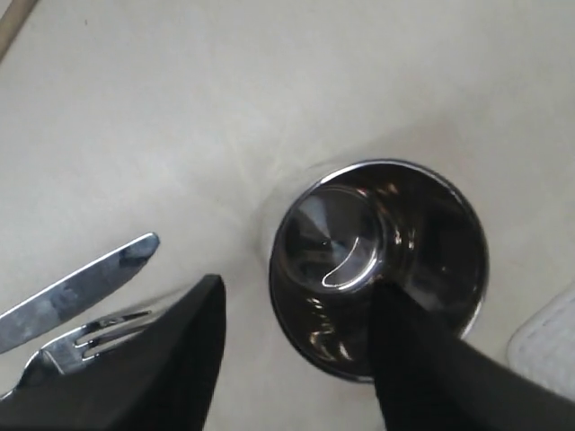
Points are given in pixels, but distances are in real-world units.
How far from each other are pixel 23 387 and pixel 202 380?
15.9 centimetres

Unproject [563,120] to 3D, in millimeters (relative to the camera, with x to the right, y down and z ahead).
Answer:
(143, -39, 231)

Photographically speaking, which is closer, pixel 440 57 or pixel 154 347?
pixel 154 347

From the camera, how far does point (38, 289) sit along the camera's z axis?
0.202 meters

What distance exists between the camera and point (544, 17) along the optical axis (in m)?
0.228

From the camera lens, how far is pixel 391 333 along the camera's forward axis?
0.294 ft

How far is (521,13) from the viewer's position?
226 millimetres

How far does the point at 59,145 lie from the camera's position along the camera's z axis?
200 millimetres

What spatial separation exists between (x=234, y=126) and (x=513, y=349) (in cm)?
18.4

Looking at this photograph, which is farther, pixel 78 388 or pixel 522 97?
pixel 522 97

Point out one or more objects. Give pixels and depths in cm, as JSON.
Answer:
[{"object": "knife", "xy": [81, 287], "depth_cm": 20.3}]

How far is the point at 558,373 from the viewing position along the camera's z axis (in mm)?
235

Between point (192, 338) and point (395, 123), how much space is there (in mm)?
166

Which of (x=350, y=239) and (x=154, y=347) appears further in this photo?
(x=350, y=239)

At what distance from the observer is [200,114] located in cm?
20.7

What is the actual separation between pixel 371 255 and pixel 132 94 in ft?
0.442

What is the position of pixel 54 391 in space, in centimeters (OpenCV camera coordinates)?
(-3.3, 2.8, 6.4)

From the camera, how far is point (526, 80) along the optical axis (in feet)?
0.747
